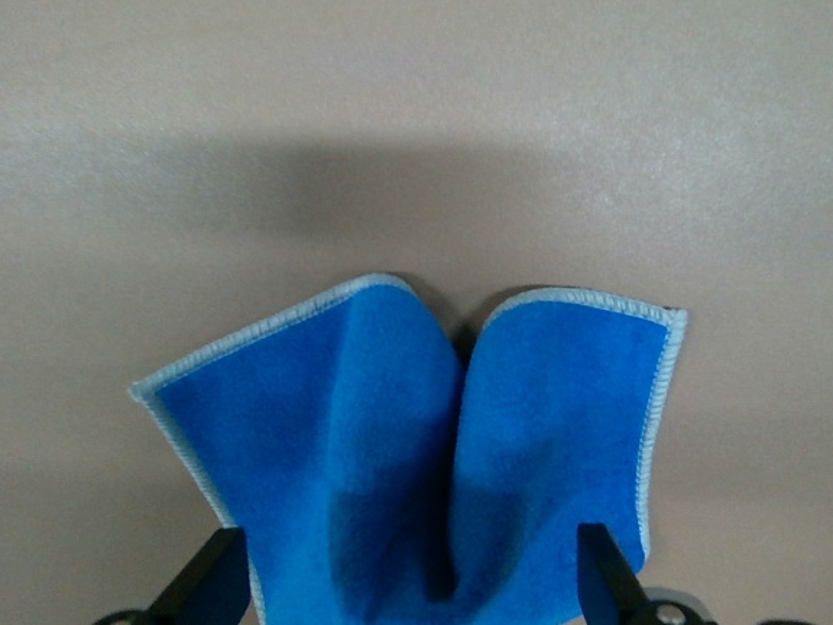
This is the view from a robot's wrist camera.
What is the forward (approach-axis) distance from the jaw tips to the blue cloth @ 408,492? It's 1.3 cm.
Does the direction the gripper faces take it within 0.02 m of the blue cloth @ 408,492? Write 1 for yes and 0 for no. 1
